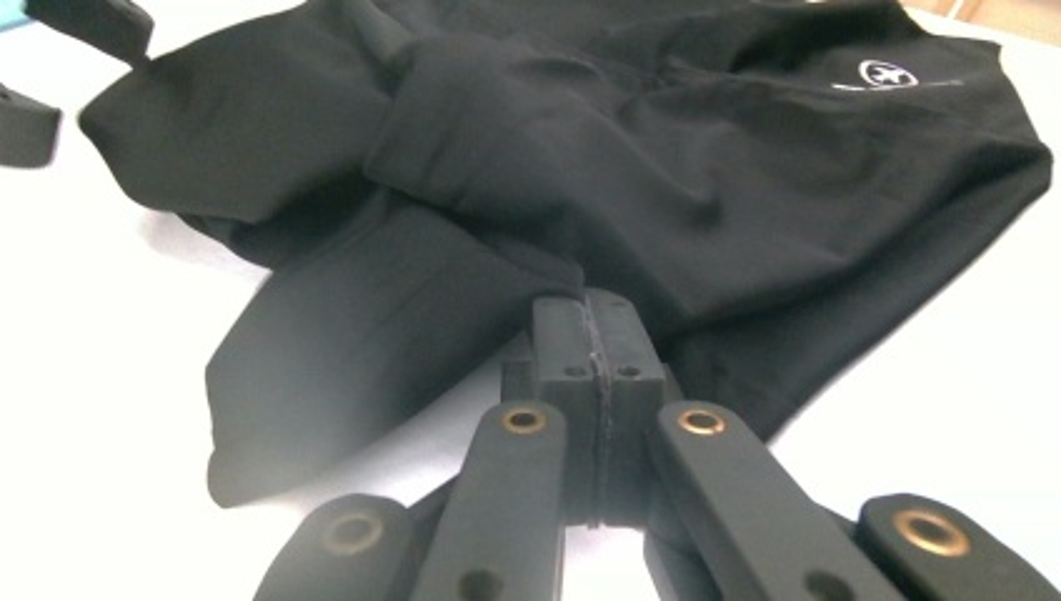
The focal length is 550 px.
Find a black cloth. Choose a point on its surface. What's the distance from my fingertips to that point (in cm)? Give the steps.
Where the fingertips would meet: pixel (572, 331), depth ≈ 11.2 cm
Black cloth: pixel (746, 161), depth ≈ 19.6 cm
Forward = object depth - fingertip depth = 19.6 - 11.2 = 8.4 cm
Right of the fingertips ≈ 7.0 cm
Down from the fingertips ≈ -5.7 cm
Total distance = √(forward² + right² + down²) = √(8.4² + 7.0² + (-5.7)²) = 12.3 cm
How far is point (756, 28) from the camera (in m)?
0.23
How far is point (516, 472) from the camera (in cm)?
6.1
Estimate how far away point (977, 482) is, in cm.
13.6
